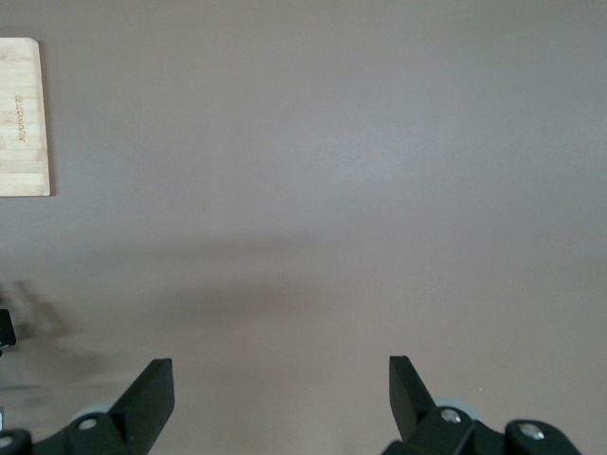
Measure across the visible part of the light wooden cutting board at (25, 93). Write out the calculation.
Real size: about 23.9 cm
Endpoints: (25, 38), (25, 195)
Apparent size = 195 - 38 = 157 px
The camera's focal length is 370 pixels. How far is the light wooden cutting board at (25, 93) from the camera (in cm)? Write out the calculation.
Depth = focal length * real size / apparent size = 370 * 23.9 / 157 = 56.3 cm
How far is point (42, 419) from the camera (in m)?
0.624
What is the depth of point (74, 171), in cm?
58.3
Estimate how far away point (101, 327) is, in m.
0.609
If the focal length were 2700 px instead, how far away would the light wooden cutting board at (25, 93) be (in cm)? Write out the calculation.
Depth = focal length * real size / apparent size = 2700 * 23.9 / 157 = 411.0 cm
